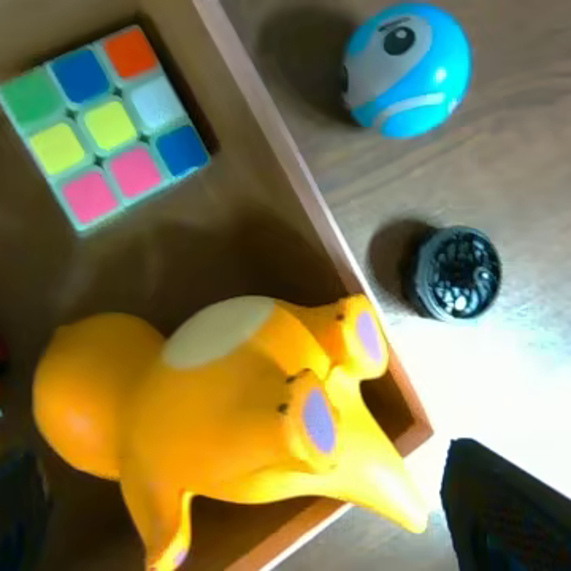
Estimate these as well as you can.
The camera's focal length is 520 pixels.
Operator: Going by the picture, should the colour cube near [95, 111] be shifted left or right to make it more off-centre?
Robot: left
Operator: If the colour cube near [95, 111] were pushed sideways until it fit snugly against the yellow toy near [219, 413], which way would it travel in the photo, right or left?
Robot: right
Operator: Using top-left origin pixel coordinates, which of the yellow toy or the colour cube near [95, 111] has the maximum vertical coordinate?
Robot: the yellow toy
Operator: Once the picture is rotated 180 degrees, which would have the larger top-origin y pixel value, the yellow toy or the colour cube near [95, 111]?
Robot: the colour cube
